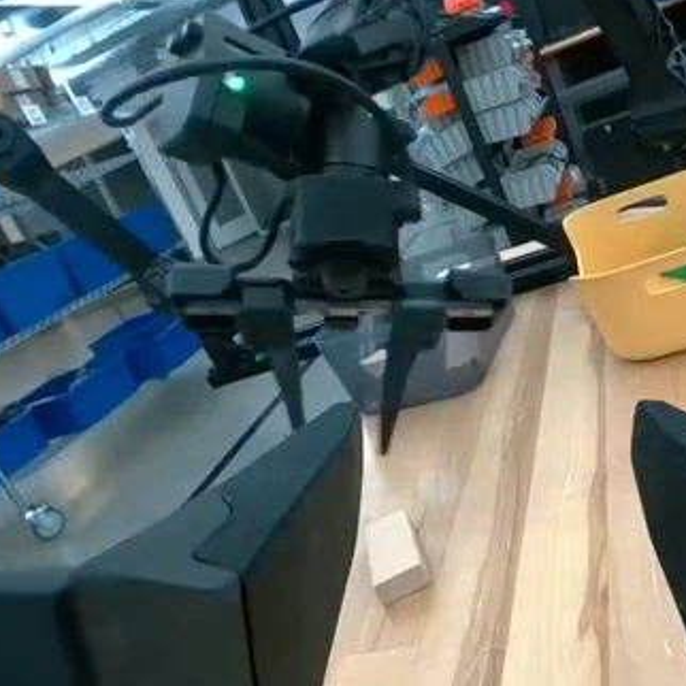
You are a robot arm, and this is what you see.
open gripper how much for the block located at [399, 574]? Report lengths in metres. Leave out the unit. 0.029
